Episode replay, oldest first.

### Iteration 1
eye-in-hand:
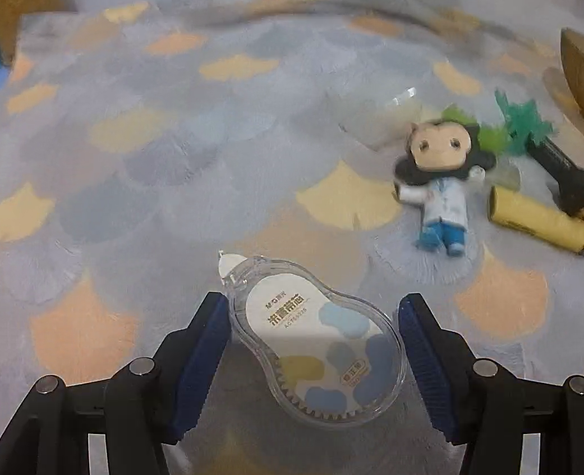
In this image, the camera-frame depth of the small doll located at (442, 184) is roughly 15 cm.
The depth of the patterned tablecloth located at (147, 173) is 17 cm.

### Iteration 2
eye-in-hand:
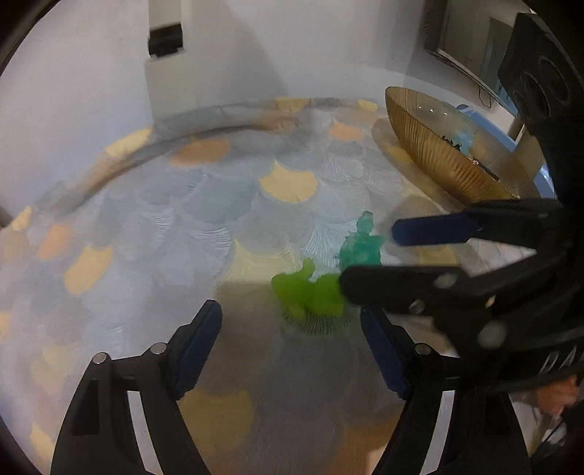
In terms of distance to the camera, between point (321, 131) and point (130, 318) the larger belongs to point (321, 131).
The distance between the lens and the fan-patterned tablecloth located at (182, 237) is 14 cm.
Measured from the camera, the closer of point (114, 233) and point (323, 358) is point (323, 358).
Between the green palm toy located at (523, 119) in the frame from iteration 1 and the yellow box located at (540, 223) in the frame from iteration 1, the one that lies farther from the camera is the green palm toy.
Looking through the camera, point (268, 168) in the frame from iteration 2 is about 19 cm away.

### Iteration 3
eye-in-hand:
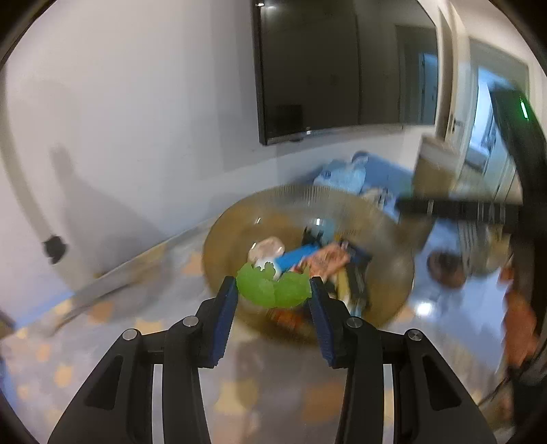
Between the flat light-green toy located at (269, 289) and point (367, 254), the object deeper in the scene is point (367, 254).
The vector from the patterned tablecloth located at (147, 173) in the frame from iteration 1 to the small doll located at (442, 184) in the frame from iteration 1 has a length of 15 cm.
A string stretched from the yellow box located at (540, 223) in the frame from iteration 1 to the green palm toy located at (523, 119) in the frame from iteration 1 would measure 8 cm.
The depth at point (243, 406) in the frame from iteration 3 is 16 cm.
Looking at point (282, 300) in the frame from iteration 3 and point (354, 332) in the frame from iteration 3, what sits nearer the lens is point (354, 332) in the frame from iteration 3.
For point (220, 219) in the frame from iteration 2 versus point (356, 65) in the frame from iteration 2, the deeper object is point (356, 65) in the frame from iteration 2.
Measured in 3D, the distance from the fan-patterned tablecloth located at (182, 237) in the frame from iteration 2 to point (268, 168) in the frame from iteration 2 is 10 cm.
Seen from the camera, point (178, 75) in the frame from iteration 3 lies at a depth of 23 cm.
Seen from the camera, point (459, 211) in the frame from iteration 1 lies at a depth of 14 cm.
